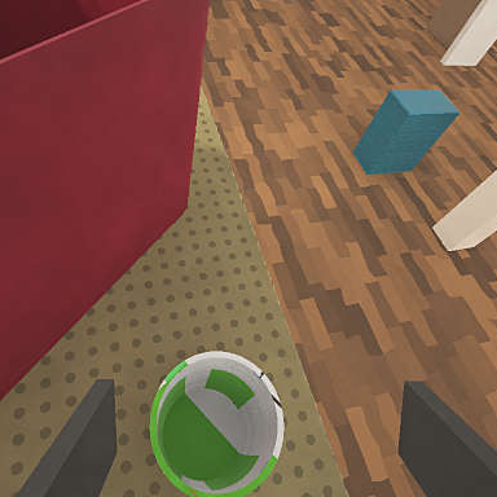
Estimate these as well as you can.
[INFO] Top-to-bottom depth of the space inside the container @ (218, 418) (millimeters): 66 millimetres
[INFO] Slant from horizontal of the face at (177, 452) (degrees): 0°
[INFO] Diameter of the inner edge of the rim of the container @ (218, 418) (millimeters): 60 millimetres
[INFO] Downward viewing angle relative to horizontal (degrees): 55°
